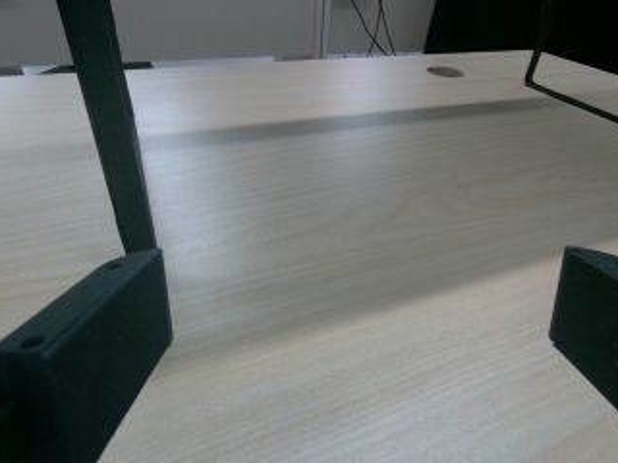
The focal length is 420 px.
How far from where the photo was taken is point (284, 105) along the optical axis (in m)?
0.373

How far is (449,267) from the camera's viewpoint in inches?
8.11

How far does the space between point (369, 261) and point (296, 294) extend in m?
0.043

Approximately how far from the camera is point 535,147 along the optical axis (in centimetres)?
32.9

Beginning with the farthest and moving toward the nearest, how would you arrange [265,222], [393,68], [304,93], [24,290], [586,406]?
1. [393,68]
2. [304,93]
3. [265,222]
4. [24,290]
5. [586,406]

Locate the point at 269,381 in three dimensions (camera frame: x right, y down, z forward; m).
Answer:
(-0.014, 0.053, 0.150)

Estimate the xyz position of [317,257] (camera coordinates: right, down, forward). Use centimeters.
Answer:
(0.5, 1.3, 20.7)

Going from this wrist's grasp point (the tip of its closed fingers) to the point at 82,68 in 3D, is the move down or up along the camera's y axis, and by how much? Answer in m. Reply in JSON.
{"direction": "up", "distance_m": 0.055}

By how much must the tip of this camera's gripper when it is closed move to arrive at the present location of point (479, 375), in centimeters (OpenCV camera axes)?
(5.0, 4.7, 4.2)

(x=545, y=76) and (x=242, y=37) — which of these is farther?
(x=242, y=37)

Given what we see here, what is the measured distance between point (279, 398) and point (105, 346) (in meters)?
0.086

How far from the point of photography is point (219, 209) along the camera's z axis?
236 millimetres

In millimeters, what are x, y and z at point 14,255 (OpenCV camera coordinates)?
(-135, 11, 198)

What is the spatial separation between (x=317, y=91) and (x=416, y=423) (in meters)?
0.335

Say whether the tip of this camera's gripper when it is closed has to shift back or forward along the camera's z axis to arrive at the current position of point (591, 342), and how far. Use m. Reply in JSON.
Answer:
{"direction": "back", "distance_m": 0.031}

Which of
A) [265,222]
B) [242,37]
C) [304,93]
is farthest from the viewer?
[242,37]

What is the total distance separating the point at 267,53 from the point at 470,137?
54.81 inches

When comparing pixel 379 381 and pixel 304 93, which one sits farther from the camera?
pixel 304 93

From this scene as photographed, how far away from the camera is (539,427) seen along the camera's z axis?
0.139m

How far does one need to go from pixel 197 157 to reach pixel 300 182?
7.4 centimetres

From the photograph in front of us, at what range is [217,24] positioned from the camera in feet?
4.746

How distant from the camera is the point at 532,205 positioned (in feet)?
0.847

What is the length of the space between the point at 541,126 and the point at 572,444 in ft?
1.028

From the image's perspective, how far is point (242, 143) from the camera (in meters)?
0.307

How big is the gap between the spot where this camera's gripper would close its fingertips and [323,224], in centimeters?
11.7

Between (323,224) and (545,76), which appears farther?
(545,76)

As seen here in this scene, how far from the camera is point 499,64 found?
53.5 cm
